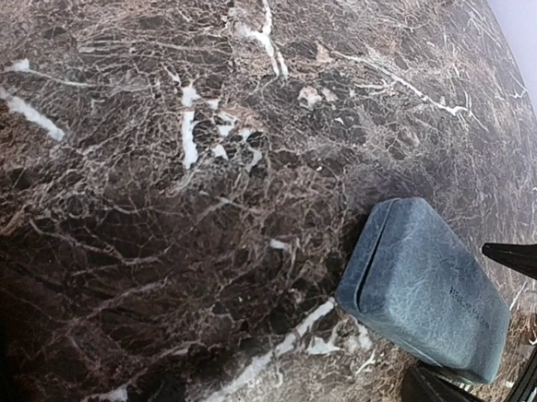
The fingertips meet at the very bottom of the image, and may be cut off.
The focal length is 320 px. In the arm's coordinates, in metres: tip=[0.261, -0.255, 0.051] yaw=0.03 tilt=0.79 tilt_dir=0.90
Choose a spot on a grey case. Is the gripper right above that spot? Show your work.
Grey case: at (412, 283)
Where the gripper would land: (243, 361)
Error right in the picture ≈ 0.067 m
Error up in the picture ≈ 0.032 m
Picture right, in the arm's axes = (cos(yaw), sin(yaw)) = (cos(0.03), sin(0.03)) = (1.000, 0.030)
Picture up, in the arm's axes = (-sin(yaw), cos(yaw)) = (-0.030, 1.000)
Move = error right · picture right + error up · picture up = 0.067 · (1.000, 0.030) + 0.032 · (-0.030, 1.000) = (0.066, 0.034) m
Target = tip + move = (0.261, -0.255) + (0.066, 0.034) = (0.327, -0.221) m
Distance to move = √(0.066² + 0.034²) = 0.074 m
Lined up (within 0.02 m)? 0.074 ≥ 0.02, so no
